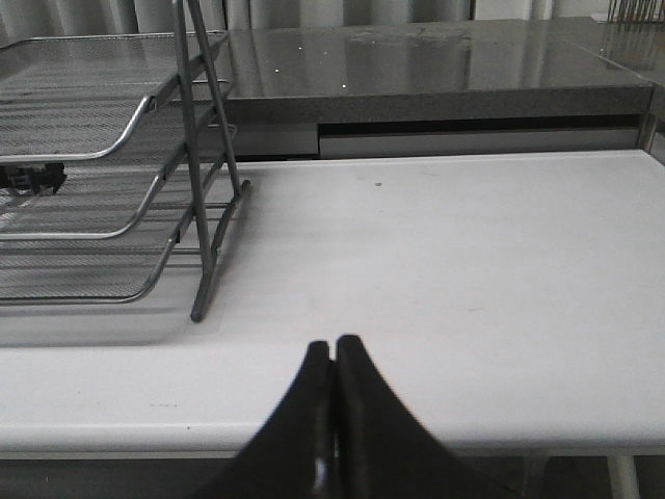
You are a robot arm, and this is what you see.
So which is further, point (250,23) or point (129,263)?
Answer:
point (250,23)
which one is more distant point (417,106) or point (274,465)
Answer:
point (417,106)
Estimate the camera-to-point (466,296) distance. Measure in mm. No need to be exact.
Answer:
470
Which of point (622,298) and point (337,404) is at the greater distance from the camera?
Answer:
point (622,298)
